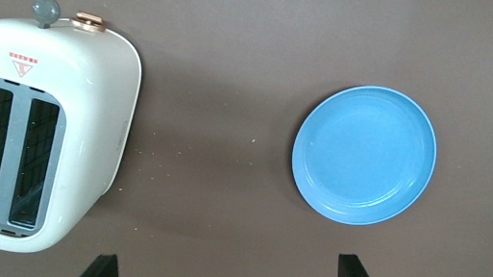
(1) Would a 200 mm advance of the TCP along its approach vector fall short of the blue plate seen at (363,150)?
(1) No
(2) Yes
Solution: 2
(2) How far do I need to slide sideways to line up with the blue plate seen at (363,150)?
(1) 165 mm left
(2) 165 mm right
Solution: 2
